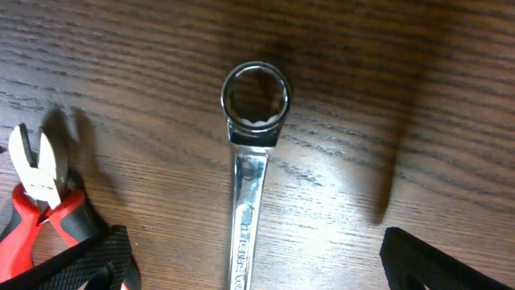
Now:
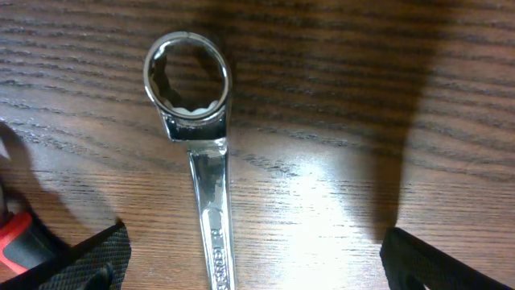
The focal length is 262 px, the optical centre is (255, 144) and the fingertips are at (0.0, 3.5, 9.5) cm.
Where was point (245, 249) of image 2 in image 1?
[263, 246]
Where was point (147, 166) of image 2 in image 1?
[194, 162]
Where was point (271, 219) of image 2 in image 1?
[292, 221]
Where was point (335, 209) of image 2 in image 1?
[350, 219]
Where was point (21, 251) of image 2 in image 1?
[74, 224]
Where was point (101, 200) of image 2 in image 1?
[147, 187]
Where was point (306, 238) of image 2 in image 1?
[320, 243]
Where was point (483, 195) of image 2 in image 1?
[481, 222]
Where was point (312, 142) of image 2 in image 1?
[339, 159]
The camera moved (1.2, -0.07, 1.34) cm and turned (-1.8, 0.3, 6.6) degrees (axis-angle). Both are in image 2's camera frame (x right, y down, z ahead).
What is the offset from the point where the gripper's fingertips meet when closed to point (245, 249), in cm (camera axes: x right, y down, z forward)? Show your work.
Match in image 1: (263, 246)
Lens distortion: small
With the camera's turn undone = (263, 246) rotated by (1.8, -0.3, -6.6) degrees = (273, 235)
Parallax in x = 273 − 245 = 28 px
Pixels from centre = 273 − 255 = 18 px
Depth = (focal length × move right − pixels from centre × move ahead) / parallax = (262 × 1.2 − 18 × 1.34) / 28 = (314.4 − 24.12) / 28 = 290.28 / 28 = 10.4 cm
Right of the camera = (x − centre x) × depth / focal length = (245 − 255) × 10.4 / 262 = -0.4 cm
Down from the camera = (y − centre y) × depth / focal length = (249 − 144) × 10.4 / 262 = 4.2 cm
Offset = (right, down, depth) − fingertips = (-0.4, 4.2, 10.4) − (0.0, 3.5, 9.5) = (-0.4, 0.7, 0.9) cm
Between the fingers? maybe
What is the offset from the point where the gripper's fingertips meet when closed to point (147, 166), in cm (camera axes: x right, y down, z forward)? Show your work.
Match in image 1: (194, 162)
Lens distortion: small
With the camera's turn undone = (194, 162) rotated by (1.8, -0.3, -6.6) degrees = (195, 161)
Parallax in x = 195 − 147 = 48 px
Pixels from centre = 195 − 255 = -60 px
Depth = (focal length × move right − pixels from centre × move ahead) / parallax = (262 × 1.2 − (-60) × 1.34) / 48 = (314.4 − (-80.4)) / 48 = 394.8 / 48 = 8.2 cm
Right of the camera = (x − centre x) × depth / focal length = (147 − 255) × 8.2 / 262 = -3.4 cm
Down from the camera = (y − centre y) × depth / focal length = (166 − 144) × 8.2 / 262 = 0.7 cm
Offset = (right, down, depth) − fingertips = (-3.4, 0.7, 8.2) − (0.0, 3.5, 9.5) = (-3.4, -2.8, -1.3) cm
Between the fingers? no
